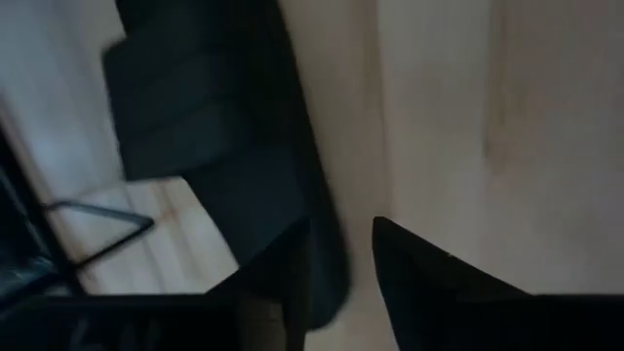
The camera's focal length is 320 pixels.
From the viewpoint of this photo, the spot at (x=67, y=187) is 38.9 centimeters away.
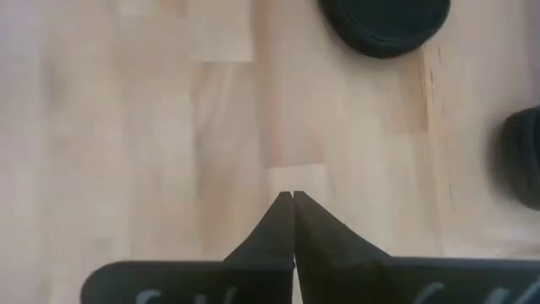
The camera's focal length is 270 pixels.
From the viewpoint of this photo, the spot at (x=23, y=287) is 16.3 centimeters away.
